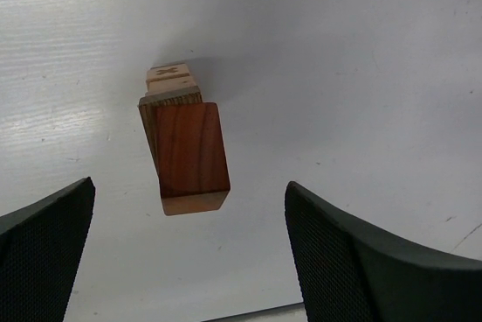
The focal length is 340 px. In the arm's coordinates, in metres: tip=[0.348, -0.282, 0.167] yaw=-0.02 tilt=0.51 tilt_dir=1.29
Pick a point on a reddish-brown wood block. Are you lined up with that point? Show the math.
Reddish-brown wood block: pixel (191, 166)
Spot straight below the gripper: (183, 162)
Offset right in the picture ~ 0.004 m
Offset up in the picture ~ -0.003 m
Picture right, in the arm's axes = (cos(yaw), sin(yaw)) = (cos(-0.02), sin(-0.02)) = (1.000, -0.020)
Picture up, in the arm's axes = (-sin(yaw), cos(yaw)) = (0.020, 1.000)
Move = offset right * picture right + offset up * picture up = 0.004 * (1.000, -0.020) + (-0.003) * (0.020, 1.000) = (0.004, -0.003) m
Goal = tip + move = (0.348, -0.282) + (0.004, -0.003) = (0.352, -0.285) m
Length of the move = sqrt(0.004**2 + (-0.003)**2) = 0.005 m
Lined up (within 0.02 m)? 0.005 < 0.02, so yes
